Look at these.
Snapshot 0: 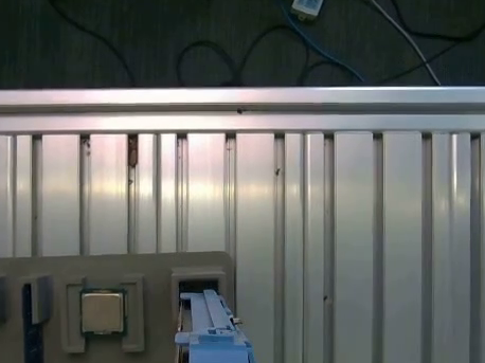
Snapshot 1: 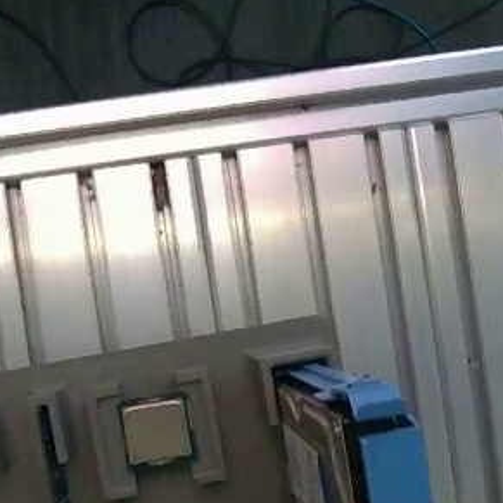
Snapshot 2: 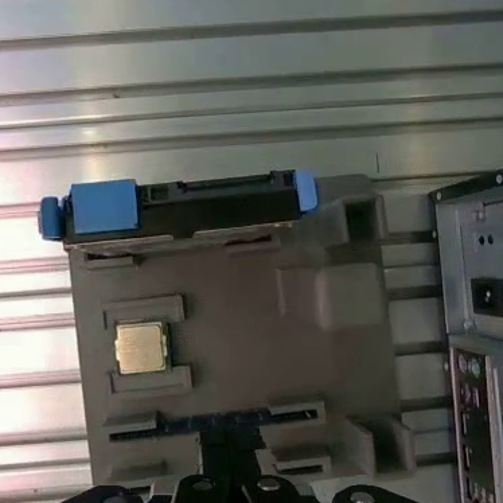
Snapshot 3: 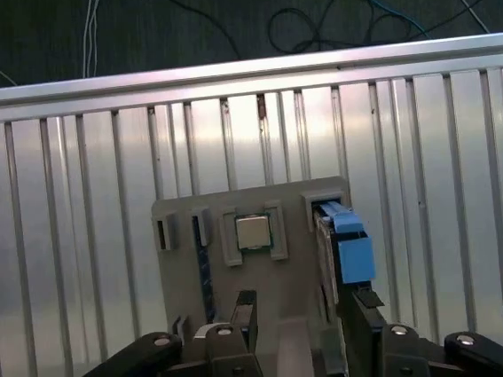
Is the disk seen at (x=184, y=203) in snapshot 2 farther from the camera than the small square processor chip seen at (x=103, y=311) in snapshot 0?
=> nope
